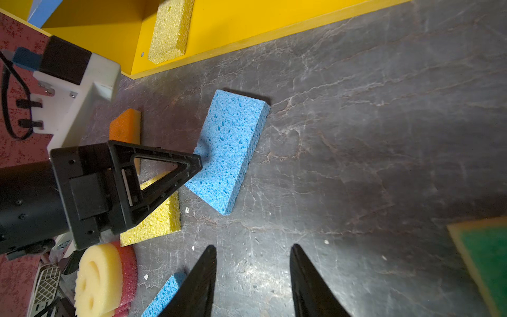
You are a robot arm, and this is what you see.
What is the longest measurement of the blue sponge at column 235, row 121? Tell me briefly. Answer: Somewhere around 11.9 centimeters.
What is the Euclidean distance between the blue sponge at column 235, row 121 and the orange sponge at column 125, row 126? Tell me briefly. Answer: Around 23.3 centimeters, point to point.
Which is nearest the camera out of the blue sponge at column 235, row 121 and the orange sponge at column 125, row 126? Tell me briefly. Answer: It looks like the blue sponge is nearer.
